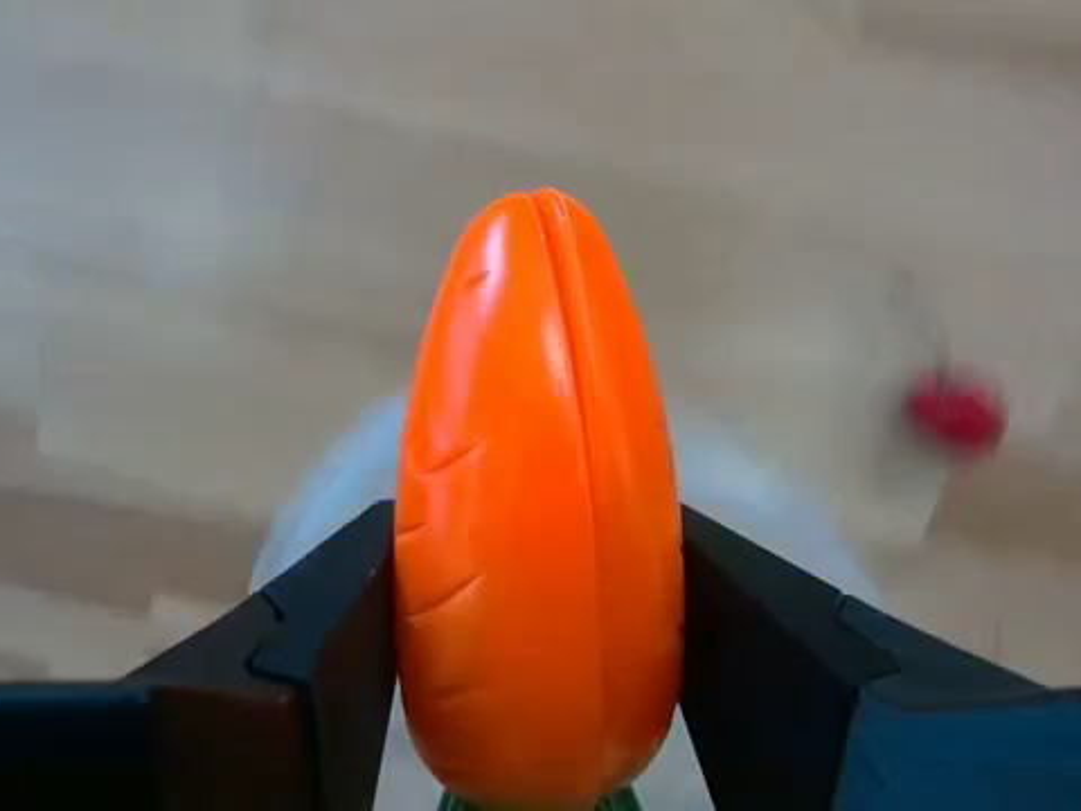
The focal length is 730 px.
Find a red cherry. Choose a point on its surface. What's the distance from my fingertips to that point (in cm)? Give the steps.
Where the fingertips would meet: pixel (542, 541), depth ≈ 11.0 cm
Red cherry: pixel (951, 404), depth ≈ 20.6 cm
Forward = object depth - fingertip depth = 20.6 - 11.0 = 9.6 cm
Right of the fingertips ≈ 12.6 cm
Down from the fingertips ≈ -2.2 cm
Distance = √(forward² + right² + down²) = √(9.6² + 12.6² + (-2.2)²) = 16.0 cm
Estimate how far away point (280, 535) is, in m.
0.25
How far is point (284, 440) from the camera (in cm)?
23.9
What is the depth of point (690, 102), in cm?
19.6
